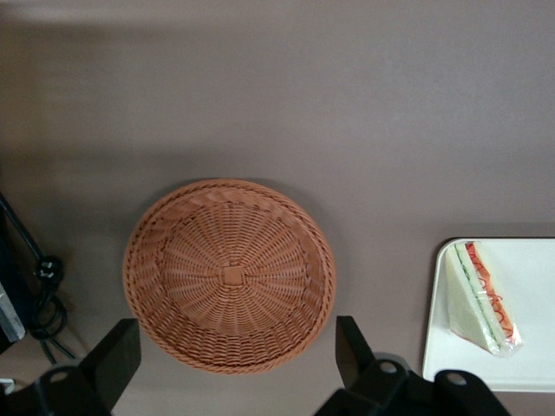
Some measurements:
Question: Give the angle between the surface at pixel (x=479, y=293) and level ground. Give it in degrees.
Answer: about 56 deg

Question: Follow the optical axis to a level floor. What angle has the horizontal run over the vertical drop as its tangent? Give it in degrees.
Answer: about 15 deg

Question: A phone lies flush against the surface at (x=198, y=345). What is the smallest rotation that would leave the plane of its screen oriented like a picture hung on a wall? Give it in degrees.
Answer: about 33 deg

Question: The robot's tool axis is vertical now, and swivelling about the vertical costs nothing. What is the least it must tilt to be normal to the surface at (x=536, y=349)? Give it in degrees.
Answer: about 1 deg

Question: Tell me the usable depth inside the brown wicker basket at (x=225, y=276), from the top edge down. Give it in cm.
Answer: about 5 centimetres

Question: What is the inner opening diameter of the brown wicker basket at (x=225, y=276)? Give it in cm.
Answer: about 27 centimetres

